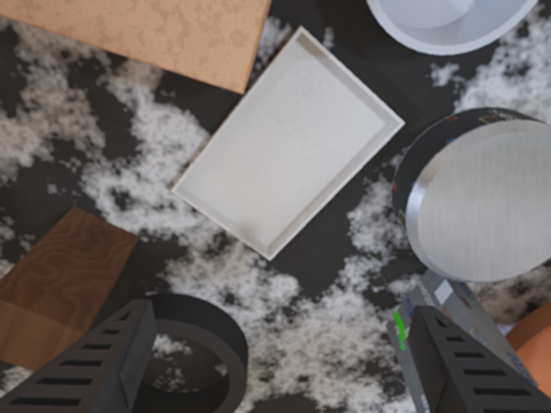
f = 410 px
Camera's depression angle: 64°
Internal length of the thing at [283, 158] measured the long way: 3.9 inches
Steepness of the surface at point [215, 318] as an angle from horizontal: 90°
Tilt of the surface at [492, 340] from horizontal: 90°
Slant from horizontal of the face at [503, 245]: 0°
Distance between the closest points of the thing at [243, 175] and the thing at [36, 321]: 1.6 inches
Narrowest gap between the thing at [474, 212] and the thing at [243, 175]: 0.5 inches
